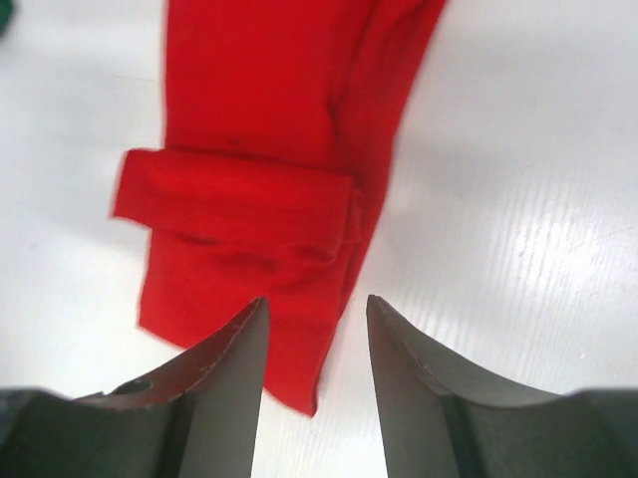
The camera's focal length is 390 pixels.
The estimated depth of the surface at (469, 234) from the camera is 26.6 centimetres.
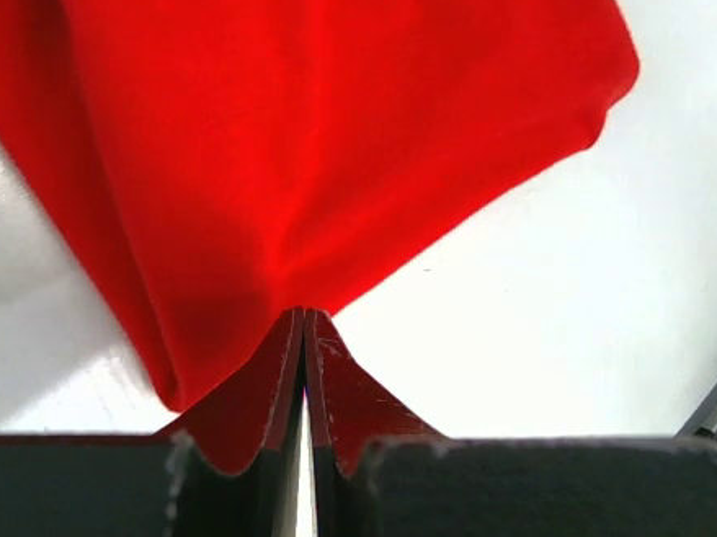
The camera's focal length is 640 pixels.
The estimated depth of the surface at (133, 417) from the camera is 16.0 centimetres.
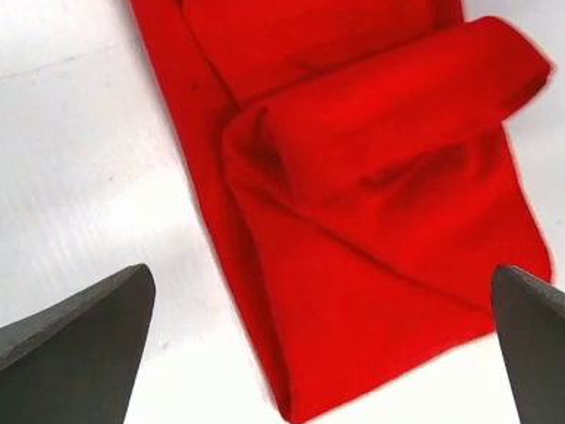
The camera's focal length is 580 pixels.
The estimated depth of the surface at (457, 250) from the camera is 30.6 centimetres.
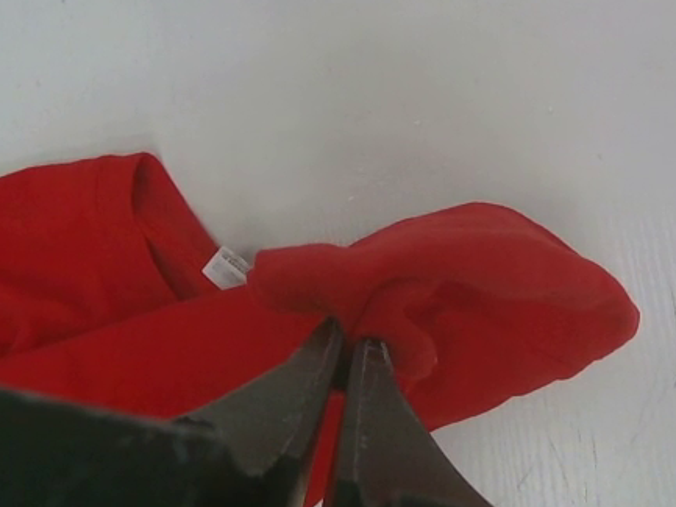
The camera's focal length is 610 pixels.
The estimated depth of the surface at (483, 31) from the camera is 31.2 centimetres.
